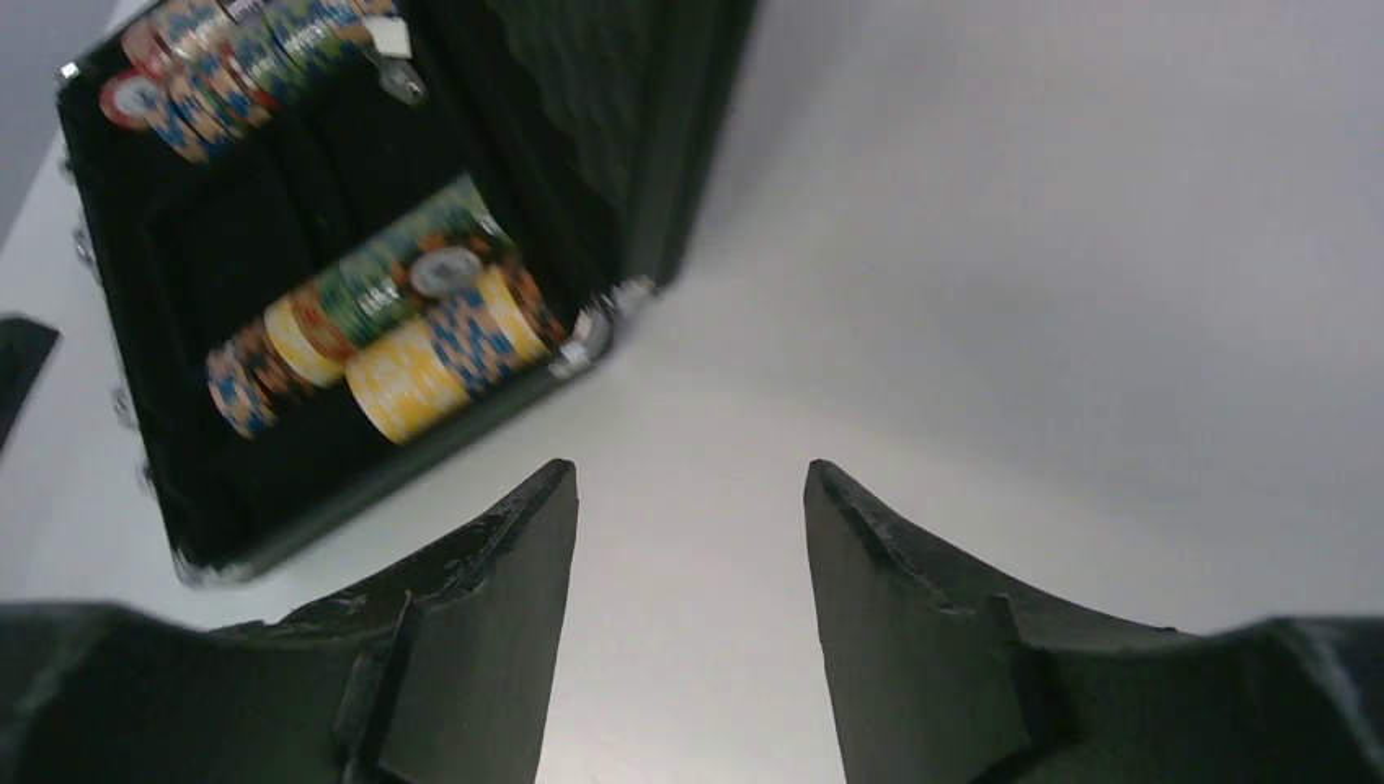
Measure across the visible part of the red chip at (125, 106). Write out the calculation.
Physical span ~ 2.9 cm
Endpoints: (118, 125), (139, 74)
Apparent span = sqrt((139 - 118)**2 + (125 - 74)**2) = 55 px
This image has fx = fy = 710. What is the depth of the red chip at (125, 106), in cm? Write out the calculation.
Depth = focal length * physical span / apparent span = 710 * 2.9 / 55 = 37.4 cm
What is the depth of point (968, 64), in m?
0.281
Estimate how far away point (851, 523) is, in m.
0.110
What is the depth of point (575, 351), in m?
0.263
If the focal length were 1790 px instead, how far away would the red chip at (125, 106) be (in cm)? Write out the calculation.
Depth = focal length * physical span / apparent span = 1790 * 2.9 / 55 = 94.4 cm
